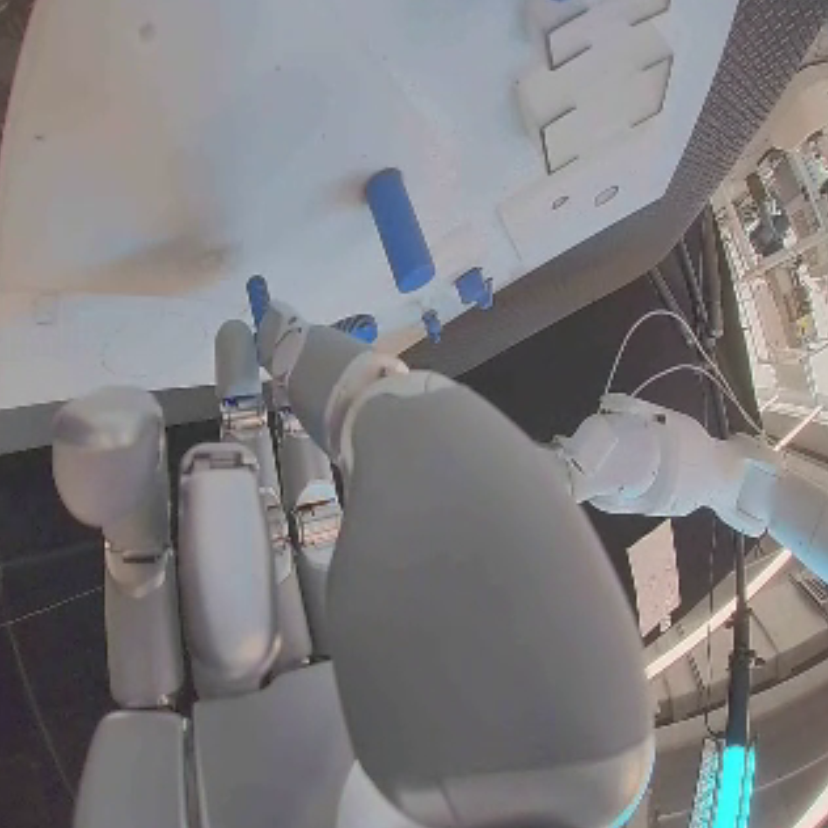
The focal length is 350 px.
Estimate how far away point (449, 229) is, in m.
0.20
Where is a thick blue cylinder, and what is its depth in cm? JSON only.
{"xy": [402, 239], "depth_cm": 12.4}
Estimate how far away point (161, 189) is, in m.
0.10
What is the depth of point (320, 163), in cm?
12.0
